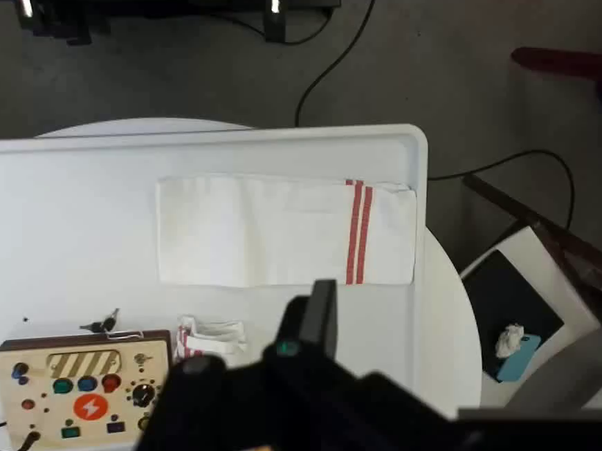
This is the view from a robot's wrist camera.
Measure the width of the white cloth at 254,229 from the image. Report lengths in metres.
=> 0.144
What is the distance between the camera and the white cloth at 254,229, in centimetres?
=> 66.0
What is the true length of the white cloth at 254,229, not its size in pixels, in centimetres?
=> 32.7
